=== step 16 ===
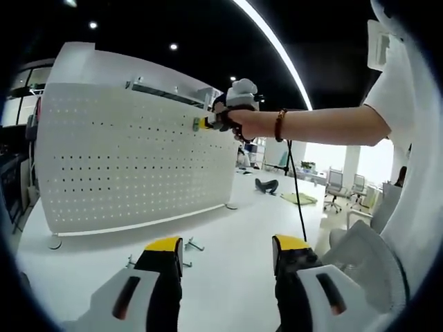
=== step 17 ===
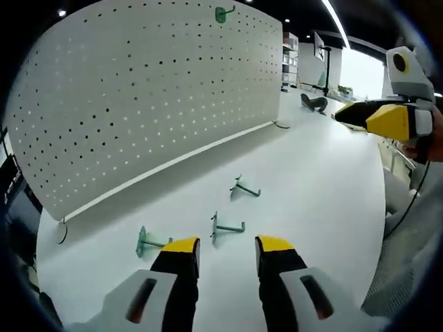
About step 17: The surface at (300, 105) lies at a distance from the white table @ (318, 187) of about 0.71 metres.
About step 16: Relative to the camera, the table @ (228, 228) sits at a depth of 0.46 metres.
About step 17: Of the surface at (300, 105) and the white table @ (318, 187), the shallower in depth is the white table @ (318, 187).
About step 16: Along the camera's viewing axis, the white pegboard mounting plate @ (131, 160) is 0.32 metres out.
